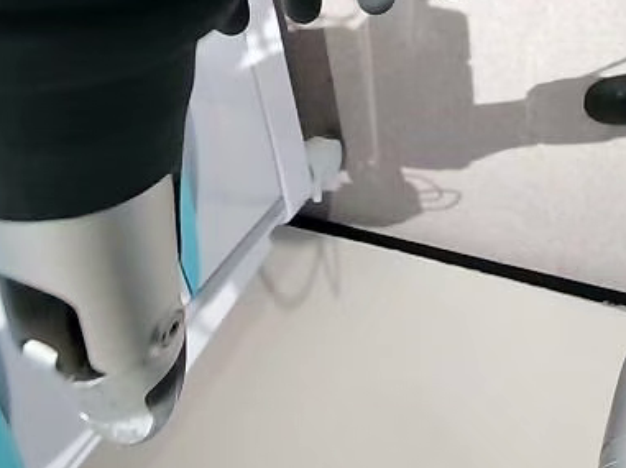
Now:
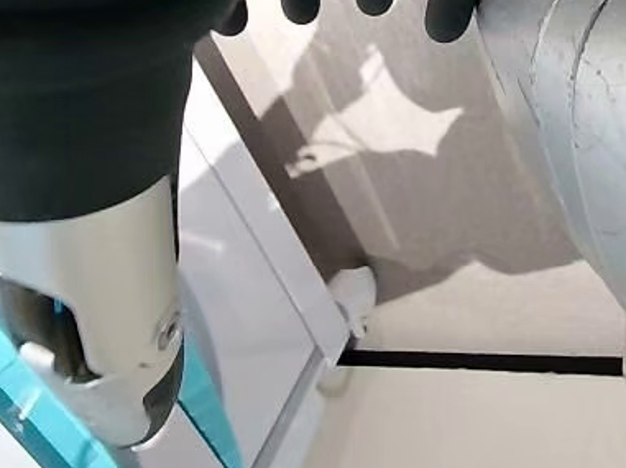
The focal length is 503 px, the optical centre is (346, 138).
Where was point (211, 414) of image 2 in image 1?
[181, 231]
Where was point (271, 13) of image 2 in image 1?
out of view
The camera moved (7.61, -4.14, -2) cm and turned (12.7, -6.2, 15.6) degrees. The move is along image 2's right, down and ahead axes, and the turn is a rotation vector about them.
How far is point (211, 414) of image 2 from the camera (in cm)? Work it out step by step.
Same point in image 1: (181, 231)
Lens distortion: small
Corrected for the turn = (181, 231) rotated by (-12.7, 6.2, -15.6) degrees = (277, 385)
Parallax in x = 277 − 211 = 66 px
Pixels from centre = 277 − 346 = -69 px
Depth = (focal length × move right − pixels from centre × move ahead) ÷ parallax = (503 × 7.61 − (-69) × (-2)) ÷ 66 = (3827.83 − 138) ÷ 66 = 3689.83 ÷ 66 = 55.9 cm
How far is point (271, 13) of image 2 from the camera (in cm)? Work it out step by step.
Same point in image 1: out of view, so can't triangulate
Depth by eye ≈ 78.3 cm
